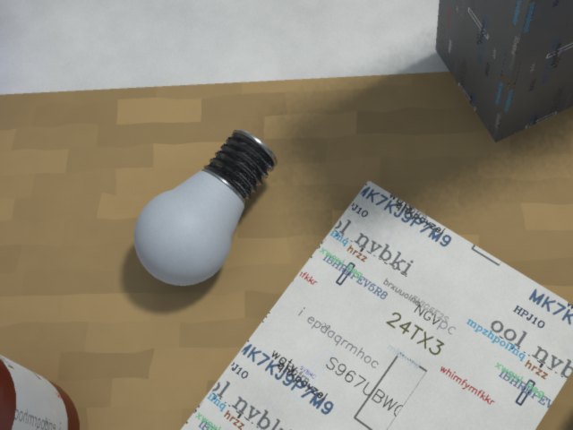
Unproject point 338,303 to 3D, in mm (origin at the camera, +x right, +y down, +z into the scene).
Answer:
(23, 38, 361)

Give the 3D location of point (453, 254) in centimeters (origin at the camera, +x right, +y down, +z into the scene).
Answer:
(7.3, 1.7, 36.3)

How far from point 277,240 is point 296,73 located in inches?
3.57

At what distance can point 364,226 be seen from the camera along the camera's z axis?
374 millimetres

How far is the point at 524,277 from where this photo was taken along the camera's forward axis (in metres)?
0.36

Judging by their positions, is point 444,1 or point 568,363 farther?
point 444,1

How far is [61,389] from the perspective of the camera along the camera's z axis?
1.211 feet

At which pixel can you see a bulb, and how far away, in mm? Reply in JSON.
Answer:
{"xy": [201, 213], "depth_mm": 354}

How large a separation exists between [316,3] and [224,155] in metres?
0.12

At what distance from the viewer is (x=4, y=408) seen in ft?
0.96

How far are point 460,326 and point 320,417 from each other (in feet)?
0.23

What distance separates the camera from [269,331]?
0.36 meters

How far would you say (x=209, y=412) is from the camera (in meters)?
0.35

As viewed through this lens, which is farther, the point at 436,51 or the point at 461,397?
the point at 436,51

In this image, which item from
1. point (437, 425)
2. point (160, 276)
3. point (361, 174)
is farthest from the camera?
point (361, 174)

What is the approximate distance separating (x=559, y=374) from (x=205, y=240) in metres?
0.15

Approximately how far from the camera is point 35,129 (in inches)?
16.78

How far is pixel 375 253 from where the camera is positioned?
0.37 m
